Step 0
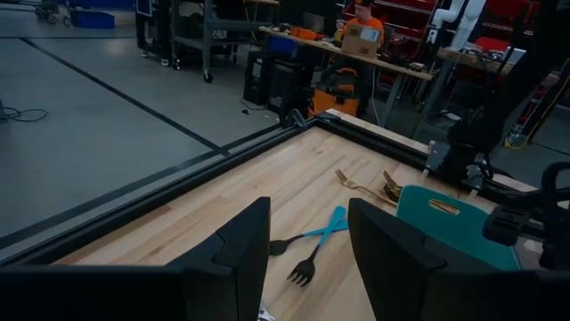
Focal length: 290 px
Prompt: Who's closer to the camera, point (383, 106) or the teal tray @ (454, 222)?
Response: the teal tray @ (454, 222)

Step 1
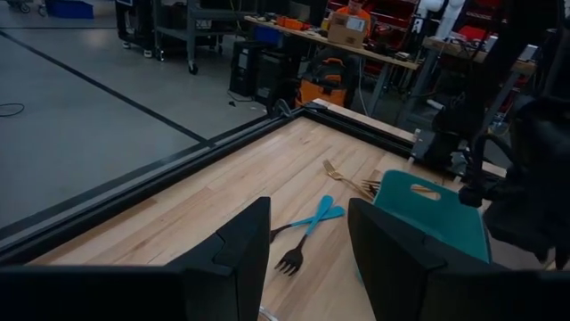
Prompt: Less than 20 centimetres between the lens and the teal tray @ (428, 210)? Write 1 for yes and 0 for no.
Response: 0

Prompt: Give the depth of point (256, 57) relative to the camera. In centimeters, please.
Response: around 311 centimetres

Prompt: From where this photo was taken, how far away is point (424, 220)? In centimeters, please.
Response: around 48 centimetres

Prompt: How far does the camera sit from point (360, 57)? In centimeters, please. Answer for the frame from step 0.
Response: around 257 centimetres

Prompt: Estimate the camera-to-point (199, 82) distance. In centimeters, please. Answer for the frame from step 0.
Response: around 355 centimetres

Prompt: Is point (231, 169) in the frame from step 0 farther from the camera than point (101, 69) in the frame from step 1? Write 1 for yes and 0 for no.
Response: 0

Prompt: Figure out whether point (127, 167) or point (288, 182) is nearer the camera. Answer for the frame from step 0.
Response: point (288, 182)

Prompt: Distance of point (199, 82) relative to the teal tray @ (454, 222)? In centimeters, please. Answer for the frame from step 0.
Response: around 354 centimetres

